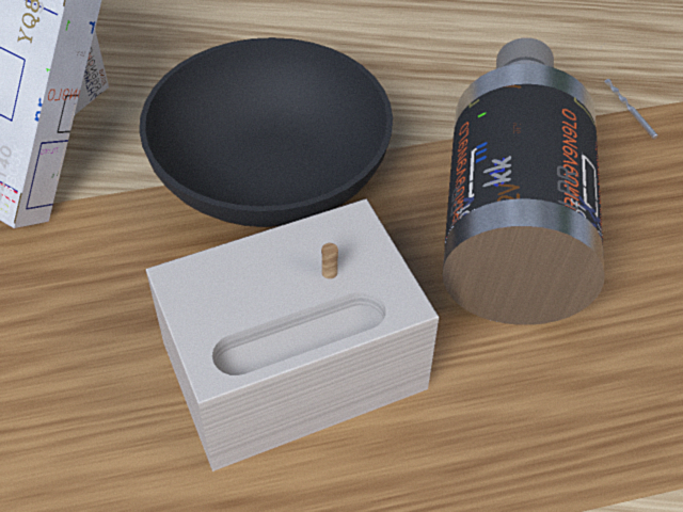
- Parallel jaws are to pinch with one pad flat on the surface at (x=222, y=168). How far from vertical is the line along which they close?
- Approx. 0 deg
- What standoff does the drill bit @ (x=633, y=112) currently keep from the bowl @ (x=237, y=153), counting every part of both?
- Approx. 143 mm
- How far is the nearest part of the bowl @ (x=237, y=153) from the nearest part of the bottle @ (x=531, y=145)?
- Approx. 30 mm
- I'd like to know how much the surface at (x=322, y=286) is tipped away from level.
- Approx. 0 deg
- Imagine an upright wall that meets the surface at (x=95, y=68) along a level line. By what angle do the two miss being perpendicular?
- Approx. 90 deg
